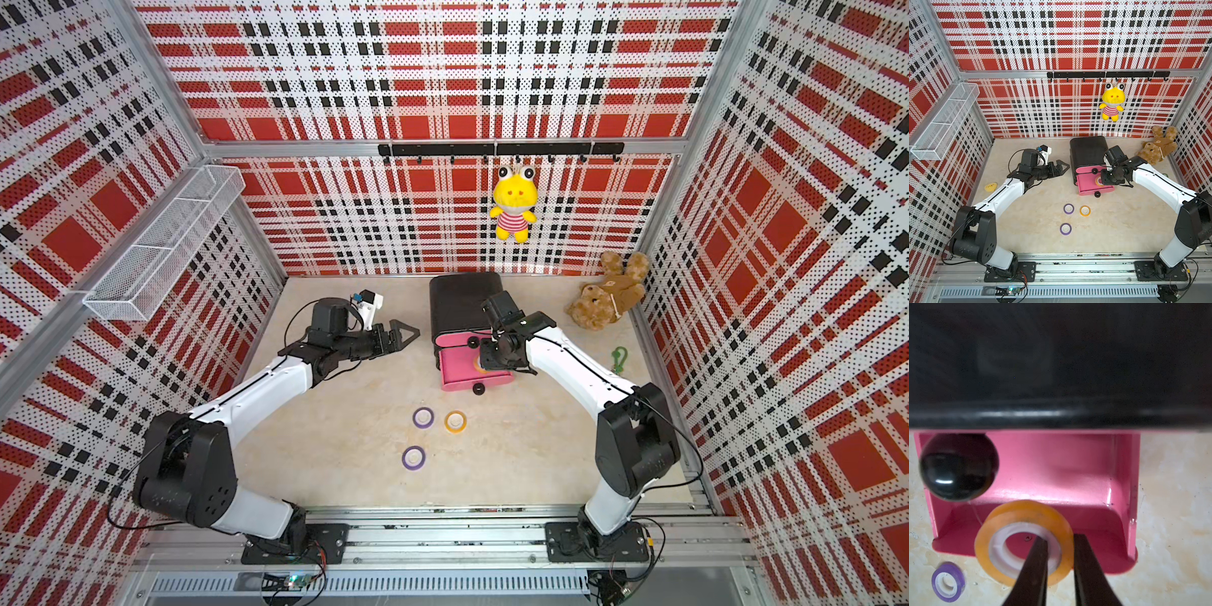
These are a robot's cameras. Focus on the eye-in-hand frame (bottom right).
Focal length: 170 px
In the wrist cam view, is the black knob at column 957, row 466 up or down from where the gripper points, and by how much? It's 5.2 cm up.
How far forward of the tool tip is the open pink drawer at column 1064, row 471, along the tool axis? About 7.5 cm, forward only.
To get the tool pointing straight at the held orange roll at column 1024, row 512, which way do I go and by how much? Jog 1.8 cm to the left and 2.3 cm up.
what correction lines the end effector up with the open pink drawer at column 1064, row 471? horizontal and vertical About 0.4 cm to the right and 0.0 cm up.
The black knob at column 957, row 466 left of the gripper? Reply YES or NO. YES
